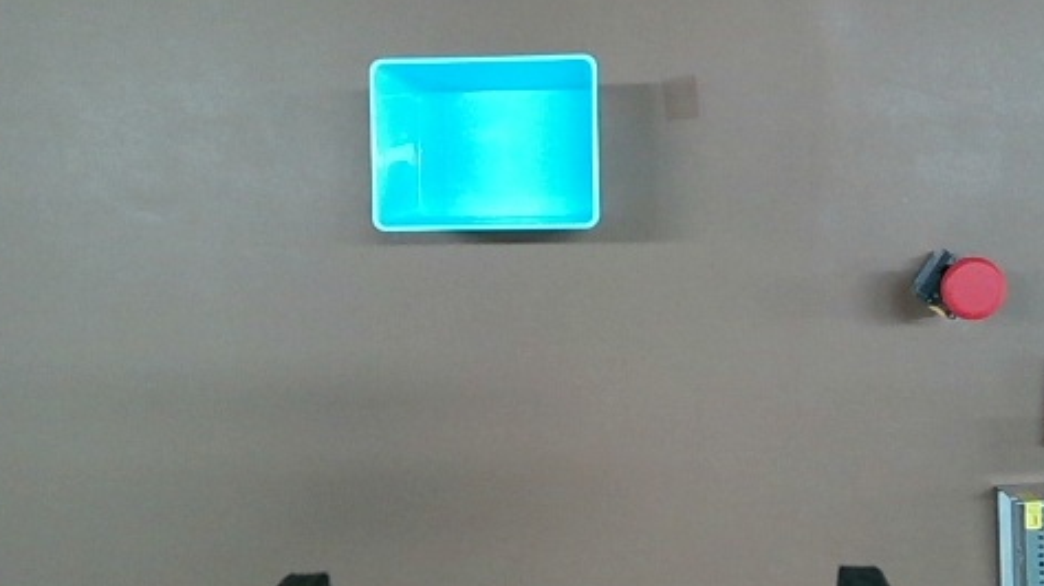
### How about the red cap @ <972, 285>, does it exceed 9 cm across? Yes or no?
No

